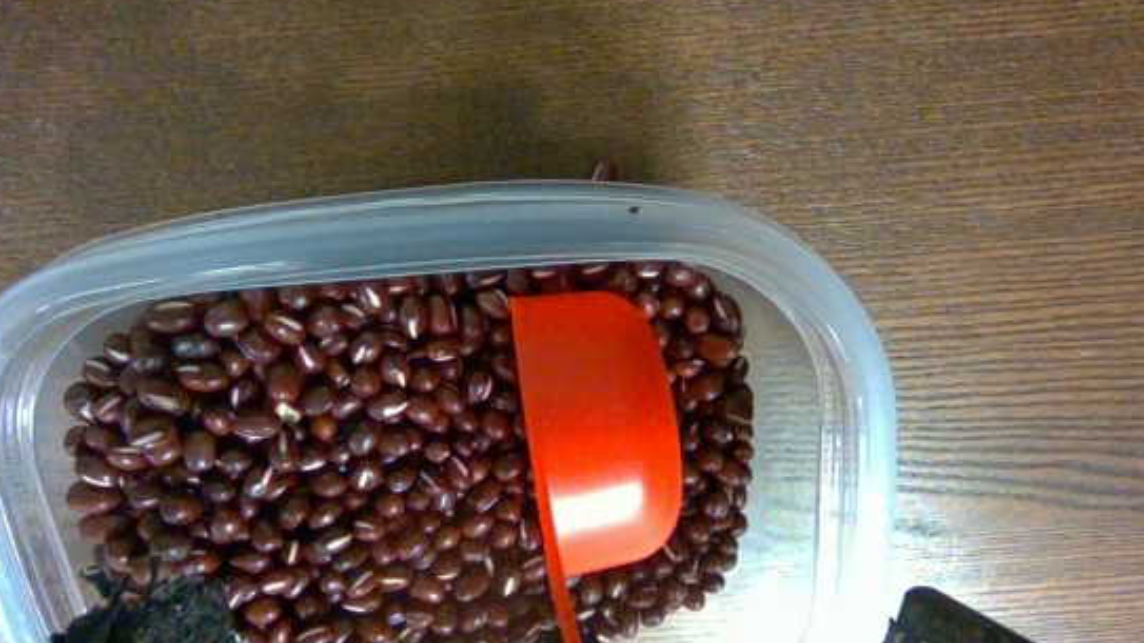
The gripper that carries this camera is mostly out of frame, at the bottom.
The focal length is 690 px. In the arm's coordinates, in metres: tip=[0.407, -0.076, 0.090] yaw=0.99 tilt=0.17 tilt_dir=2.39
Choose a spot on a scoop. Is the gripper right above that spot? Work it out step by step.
Scoop: pixel (601, 420)
Going straight down, the gripper lands at: (564, 505)
Gap right in the picture: about 0.007 m
Gap up in the picture: about 0.015 m
Picture right, in the arm's axes = (cos(yaw), sin(yaw)) = (cos(0.99), sin(0.99)) = (0.549, 0.836)
Picture up, in the arm's axes = (-sin(yaw), cos(yaw)) = (-0.836, 0.549)
Move = gap right * picture right + gap up * picture up = 0.007 * (0.549, 0.836) + 0.015 * (-0.836, 0.549) = (-0.009, 0.014) m
New position = tip + move = (0.407, -0.076) + (-0.009, 0.014) = (0.398, -0.062) m
Length of the move = sqrt((-0.009)^2 + 0.014^2) = 0.017 m
Lined up (within 0.02 m)? 0.017 < 0.02, so yes
